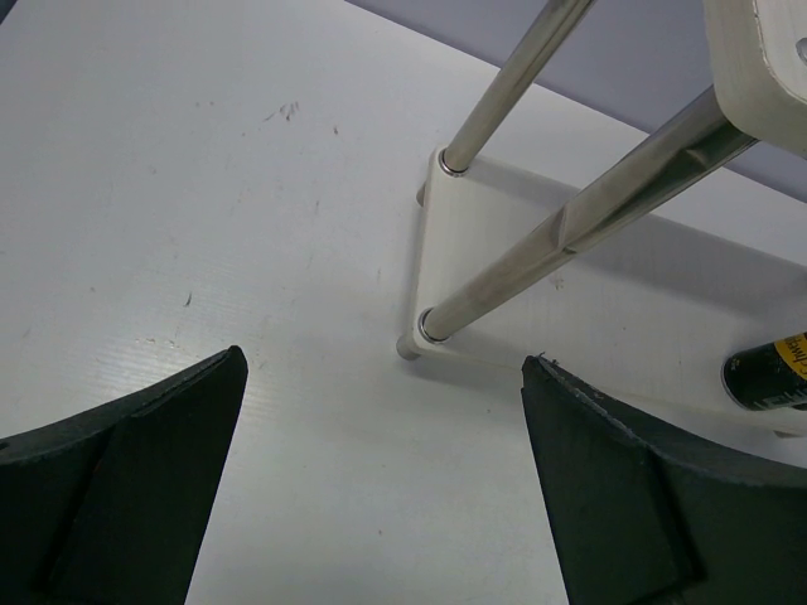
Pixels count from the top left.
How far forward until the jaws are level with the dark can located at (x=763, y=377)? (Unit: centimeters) about 15.0 cm
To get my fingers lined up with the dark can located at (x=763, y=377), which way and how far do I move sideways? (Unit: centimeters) right: 32.5 cm
